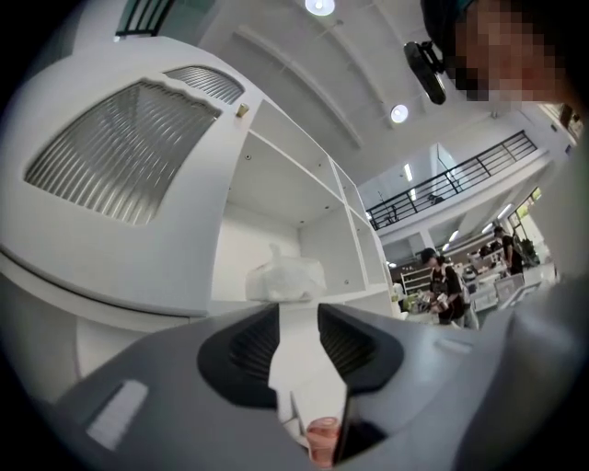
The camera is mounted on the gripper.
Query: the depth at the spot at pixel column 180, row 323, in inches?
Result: 3.3 inches
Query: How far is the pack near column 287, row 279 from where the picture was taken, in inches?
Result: 6.2 inches
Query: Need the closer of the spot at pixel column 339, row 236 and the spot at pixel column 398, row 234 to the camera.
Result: The spot at pixel column 339, row 236
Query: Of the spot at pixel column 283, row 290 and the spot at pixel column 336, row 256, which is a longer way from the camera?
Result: The spot at pixel column 336, row 256
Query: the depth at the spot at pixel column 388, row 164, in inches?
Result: 166.7 inches
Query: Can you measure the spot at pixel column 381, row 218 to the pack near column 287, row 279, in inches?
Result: 188.0 inches
